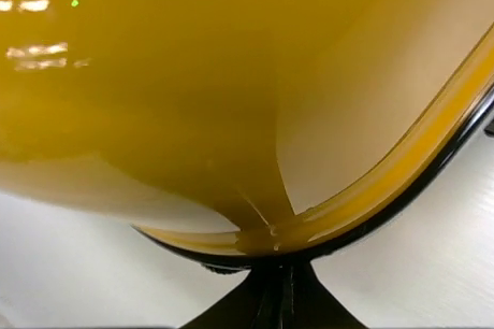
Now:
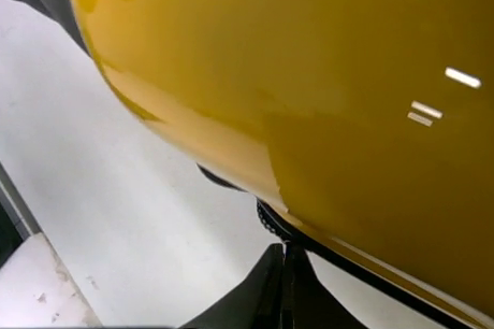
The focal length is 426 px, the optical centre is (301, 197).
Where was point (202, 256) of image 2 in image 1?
[96, 241]
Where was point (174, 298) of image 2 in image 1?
[81, 286]
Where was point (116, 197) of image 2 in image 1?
[9, 216]
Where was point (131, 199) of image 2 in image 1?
[23, 214]
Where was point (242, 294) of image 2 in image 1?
on the gripper
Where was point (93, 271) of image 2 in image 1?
[4, 289]
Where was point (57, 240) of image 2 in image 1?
out of view
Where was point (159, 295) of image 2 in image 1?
[67, 288]
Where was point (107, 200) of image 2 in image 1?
[2, 222]
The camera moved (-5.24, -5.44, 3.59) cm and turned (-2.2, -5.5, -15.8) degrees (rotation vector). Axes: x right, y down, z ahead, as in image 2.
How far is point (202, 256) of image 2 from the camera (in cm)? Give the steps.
Same point in image 1: (96, 241)
Lens distortion: small
With the camera's turn undone = (96, 241) rotated by (2.2, 5.5, 15.8) degrees = (142, 174)
Disparity in y = 174 - 256 = -82 px
Pixels from centre = 174 - 197 = -23 px
Depth = (focal length × move down - pixels from centre × move ahead) / disparity = (426 × (-5.44) - (-23) × 3.59) / (-82) = (-2317.44 - (-82.57)) / (-82) = -2234.87 / (-82) = 27.3 cm
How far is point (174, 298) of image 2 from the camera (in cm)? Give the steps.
Same point in image 1: (81, 286)
Lens distortion: small
With the camera's turn undone = (81, 286) rotated by (2.2, 5.5, 15.8) degrees = (118, 211)
Disparity in y = 211 - 298 = -87 px
Pixels from centre = 211 - 197 = 14 px
Depth = (focal length × move down - pixels from centre × move ahead) / disparity = (426 × (-5.44) - 14 × 3.59) / (-87) = (-2317.44 - 50.26) / (-87) = -2367.7 / (-87) = 27.2 cm
